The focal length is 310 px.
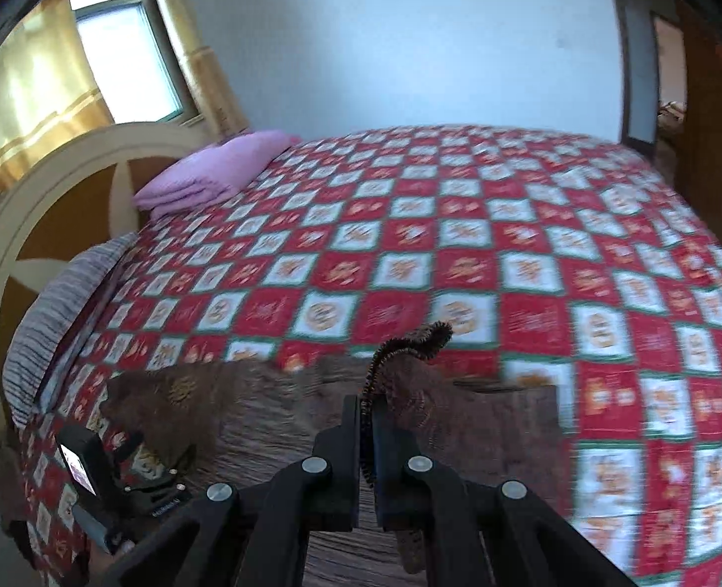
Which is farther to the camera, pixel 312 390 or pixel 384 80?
pixel 384 80

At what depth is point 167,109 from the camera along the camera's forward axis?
1220mm

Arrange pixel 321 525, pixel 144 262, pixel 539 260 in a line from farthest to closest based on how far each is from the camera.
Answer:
1. pixel 144 262
2. pixel 539 260
3. pixel 321 525

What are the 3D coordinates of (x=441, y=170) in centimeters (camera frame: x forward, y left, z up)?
(69.6, -19.6, 30.6)

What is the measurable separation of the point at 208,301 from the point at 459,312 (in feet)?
1.411

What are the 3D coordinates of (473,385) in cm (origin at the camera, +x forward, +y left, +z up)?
(28.8, -11.6, -9.2)

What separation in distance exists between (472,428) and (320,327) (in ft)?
0.794

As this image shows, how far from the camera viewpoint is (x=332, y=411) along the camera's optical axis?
0.314 meters

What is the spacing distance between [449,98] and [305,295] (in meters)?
1.606

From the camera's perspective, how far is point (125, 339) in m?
0.519

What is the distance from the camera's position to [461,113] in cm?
149.0

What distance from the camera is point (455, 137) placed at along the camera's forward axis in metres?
0.883

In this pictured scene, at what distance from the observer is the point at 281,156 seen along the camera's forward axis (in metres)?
1.130

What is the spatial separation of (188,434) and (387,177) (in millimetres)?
675

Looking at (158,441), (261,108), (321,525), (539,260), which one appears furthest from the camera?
(261,108)

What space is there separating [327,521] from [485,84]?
1.905 m

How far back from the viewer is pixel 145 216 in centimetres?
105.4

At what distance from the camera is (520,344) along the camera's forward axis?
0.314 metres

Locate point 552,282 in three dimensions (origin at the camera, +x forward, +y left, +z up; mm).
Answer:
(365, -266, 22)

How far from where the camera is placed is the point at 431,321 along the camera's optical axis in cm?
37.5

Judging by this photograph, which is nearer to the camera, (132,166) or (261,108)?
(132,166)

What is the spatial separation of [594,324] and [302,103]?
191.8 centimetres

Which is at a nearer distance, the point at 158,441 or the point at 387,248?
the point at 158,441
